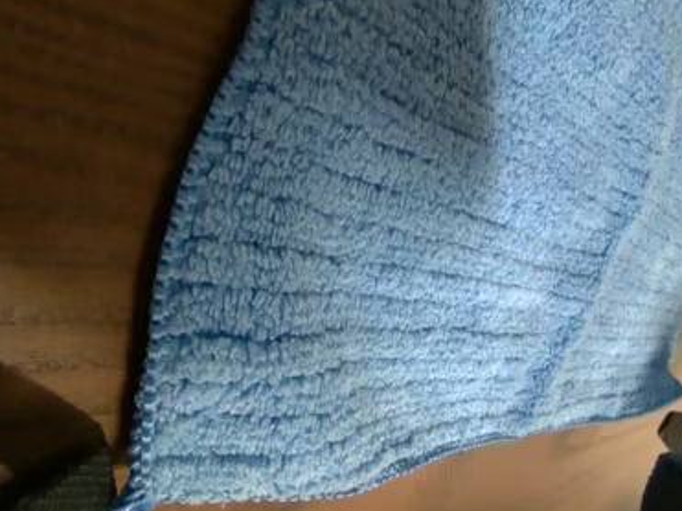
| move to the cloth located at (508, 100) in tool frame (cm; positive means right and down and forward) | [3, -5, 6] |
